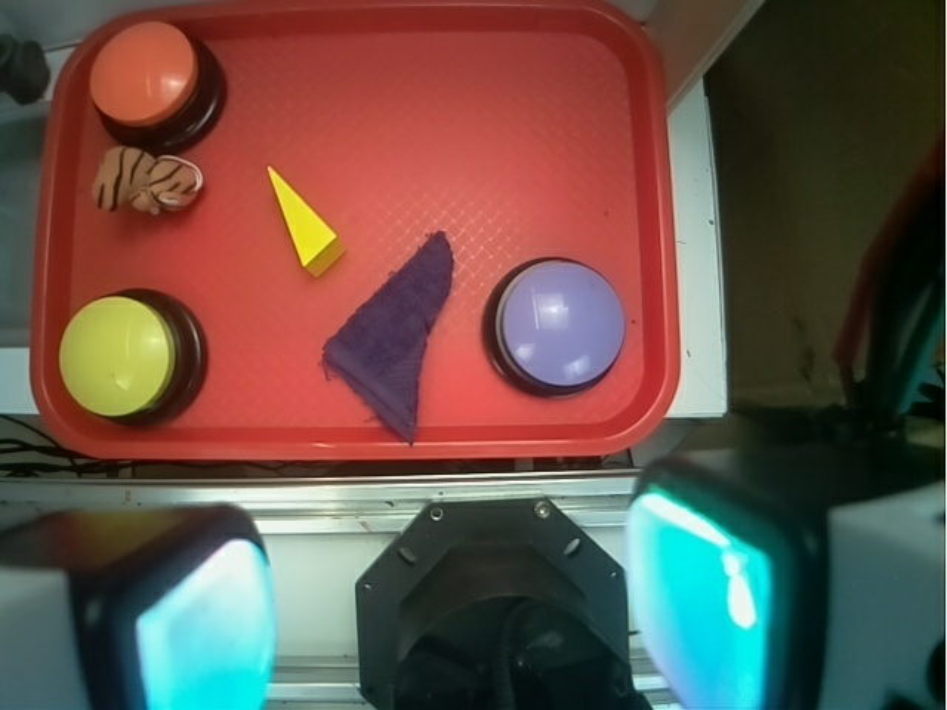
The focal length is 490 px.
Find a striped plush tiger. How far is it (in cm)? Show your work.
Location: (144, 178)
Edge pixels: (95, 177), (201, 186)
Size in pixels = sqrt((201 - 95)^2 + (186 - 177)^2) = 106 px
Actual size ≈ 5.8 cm
Distance = focal length * actual size / size in pixels = 490 * 5.8 / 106 = 26.8 cm
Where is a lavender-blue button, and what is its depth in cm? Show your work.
Location: (558, 323)
Edge pixels: (560, 261), (560, 392)
Size in pixels = 392 - 261 = 131 px
Actual size ≈ 7.7 cm
Distance = focal length * actual size / size in pixels = 490 * 7.7 / 131 = 28.8 cm
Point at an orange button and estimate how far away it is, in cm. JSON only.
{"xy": [144, 80], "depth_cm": 27.5}
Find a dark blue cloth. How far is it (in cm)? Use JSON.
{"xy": [391, 342], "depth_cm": 29.3}
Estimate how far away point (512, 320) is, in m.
0.282
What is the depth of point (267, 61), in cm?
31.4
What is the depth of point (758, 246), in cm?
31.3
